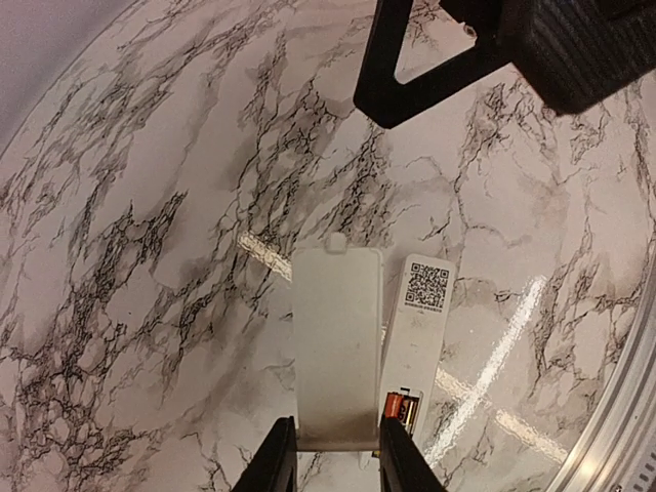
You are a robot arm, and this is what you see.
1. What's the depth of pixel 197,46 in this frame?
About 312 mm.
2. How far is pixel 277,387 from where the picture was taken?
About 229 mm.
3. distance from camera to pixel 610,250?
About 235 mm.
